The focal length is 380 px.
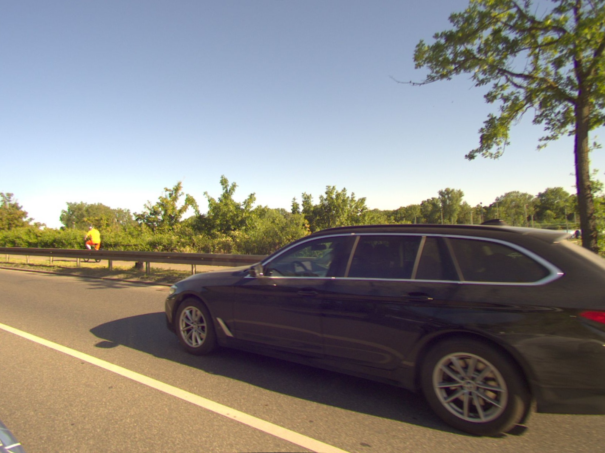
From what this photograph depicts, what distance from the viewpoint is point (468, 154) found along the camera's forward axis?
8.59 metres

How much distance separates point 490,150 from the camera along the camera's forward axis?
8.81m

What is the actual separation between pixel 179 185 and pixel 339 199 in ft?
33.6

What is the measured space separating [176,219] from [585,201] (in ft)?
60.7

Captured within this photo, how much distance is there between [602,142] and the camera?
21.9 ft

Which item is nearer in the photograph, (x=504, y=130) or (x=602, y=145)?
(x=602, y=145)

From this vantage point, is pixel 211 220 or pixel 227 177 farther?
pixel 227 177

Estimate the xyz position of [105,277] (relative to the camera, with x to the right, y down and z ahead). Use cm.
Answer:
(-602, 152, 1118)

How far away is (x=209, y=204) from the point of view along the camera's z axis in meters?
18.9

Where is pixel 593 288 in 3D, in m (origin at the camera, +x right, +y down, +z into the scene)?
(1.81, 0.38, 2.47)

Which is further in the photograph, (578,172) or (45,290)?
(45,290)

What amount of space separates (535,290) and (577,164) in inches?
191

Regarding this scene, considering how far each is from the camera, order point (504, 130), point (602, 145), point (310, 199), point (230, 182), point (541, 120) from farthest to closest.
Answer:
point (230, 182), point (310, 199), point (504, 130), point (541, 120), point (602, 145)

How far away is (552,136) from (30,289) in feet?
40.4

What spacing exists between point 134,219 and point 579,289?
22185 mm

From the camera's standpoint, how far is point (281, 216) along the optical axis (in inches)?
577

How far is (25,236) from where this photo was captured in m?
24.3

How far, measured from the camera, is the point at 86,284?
10031mm

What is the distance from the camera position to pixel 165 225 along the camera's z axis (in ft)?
70.5

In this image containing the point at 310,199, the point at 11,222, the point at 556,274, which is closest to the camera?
the point at 556,274

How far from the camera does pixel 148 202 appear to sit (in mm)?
20805

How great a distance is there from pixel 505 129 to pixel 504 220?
611cm

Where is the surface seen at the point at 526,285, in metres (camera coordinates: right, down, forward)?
(1.48, 0.38, 2.60)
